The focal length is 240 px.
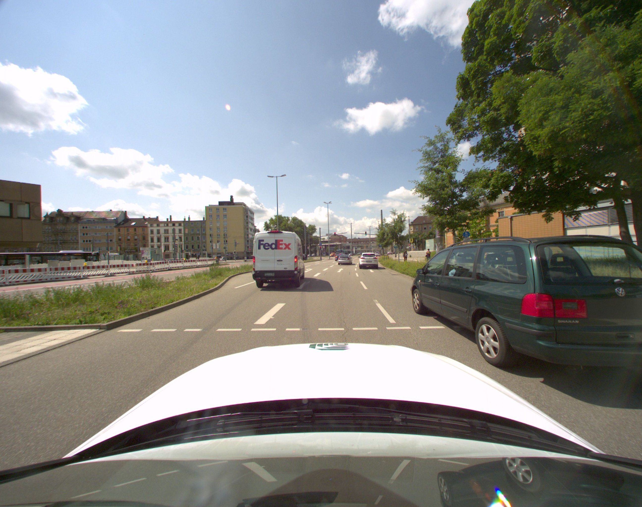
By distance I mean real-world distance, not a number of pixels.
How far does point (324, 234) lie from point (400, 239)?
32.8 metres

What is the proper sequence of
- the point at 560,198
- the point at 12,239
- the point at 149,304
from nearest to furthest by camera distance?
the point at 149,304, the point at 560,198, the point at 12,239

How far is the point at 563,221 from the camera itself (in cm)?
2255

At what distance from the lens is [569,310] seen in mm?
2287

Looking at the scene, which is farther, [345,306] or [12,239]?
[12,239]

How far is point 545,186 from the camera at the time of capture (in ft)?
42.2

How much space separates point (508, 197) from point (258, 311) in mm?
15410

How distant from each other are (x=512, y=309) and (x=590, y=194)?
14.7 metres

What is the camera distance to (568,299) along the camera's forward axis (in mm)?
2288

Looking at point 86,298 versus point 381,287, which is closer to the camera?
point 86,298

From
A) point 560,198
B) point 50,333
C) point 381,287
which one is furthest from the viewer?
point 560,198

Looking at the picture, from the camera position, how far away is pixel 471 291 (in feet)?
12.0

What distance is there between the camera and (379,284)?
11.8m

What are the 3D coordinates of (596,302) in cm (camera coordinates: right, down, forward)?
(252, 46, 224)

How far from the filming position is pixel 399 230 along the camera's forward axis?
70.1 ft

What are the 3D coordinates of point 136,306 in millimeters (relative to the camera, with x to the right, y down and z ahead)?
(-5196, 1486, 6593)

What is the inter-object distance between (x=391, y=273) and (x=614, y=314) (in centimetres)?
1664

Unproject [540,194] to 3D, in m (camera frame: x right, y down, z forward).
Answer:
(11.42, -3.00, 12.76)

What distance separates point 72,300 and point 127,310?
260 centimetres

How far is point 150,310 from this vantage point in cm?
620

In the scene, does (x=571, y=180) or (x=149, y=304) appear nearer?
(x=149, y=304)

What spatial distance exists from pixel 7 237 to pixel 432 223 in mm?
30198

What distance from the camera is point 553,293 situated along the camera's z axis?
243 cm
